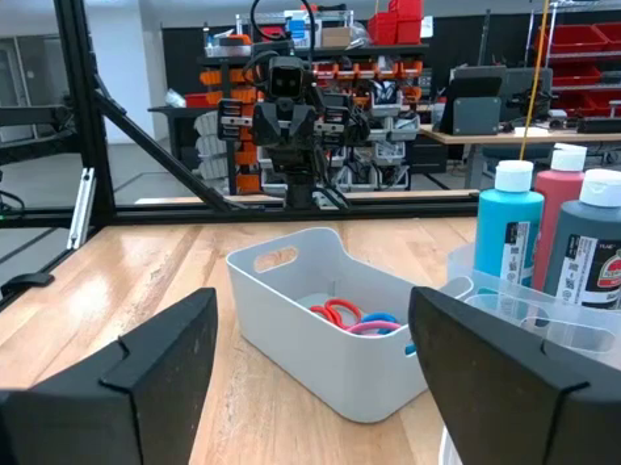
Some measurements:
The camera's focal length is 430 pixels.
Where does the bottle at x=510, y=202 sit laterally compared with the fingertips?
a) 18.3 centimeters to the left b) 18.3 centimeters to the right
b
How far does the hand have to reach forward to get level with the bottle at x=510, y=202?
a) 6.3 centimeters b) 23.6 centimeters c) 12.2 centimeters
b
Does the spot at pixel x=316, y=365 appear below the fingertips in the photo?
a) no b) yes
b
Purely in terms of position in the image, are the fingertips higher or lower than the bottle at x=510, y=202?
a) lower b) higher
a
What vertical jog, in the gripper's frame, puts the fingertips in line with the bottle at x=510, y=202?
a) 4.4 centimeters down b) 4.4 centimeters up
a
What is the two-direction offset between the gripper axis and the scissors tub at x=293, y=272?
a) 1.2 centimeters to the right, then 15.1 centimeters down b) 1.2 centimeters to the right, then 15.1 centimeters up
a
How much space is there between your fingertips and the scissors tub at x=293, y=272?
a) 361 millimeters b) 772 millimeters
a
